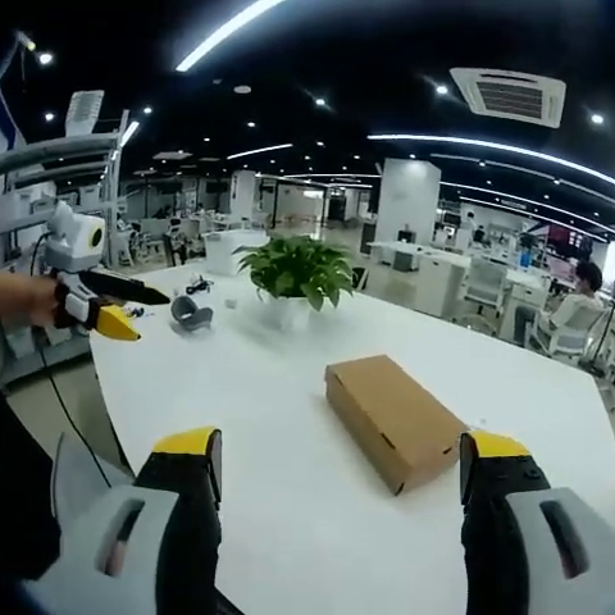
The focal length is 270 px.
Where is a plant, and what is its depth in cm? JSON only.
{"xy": [296, 267], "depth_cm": 79.2}
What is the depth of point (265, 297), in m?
1.164
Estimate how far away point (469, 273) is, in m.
2.855
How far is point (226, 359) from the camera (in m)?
0.694
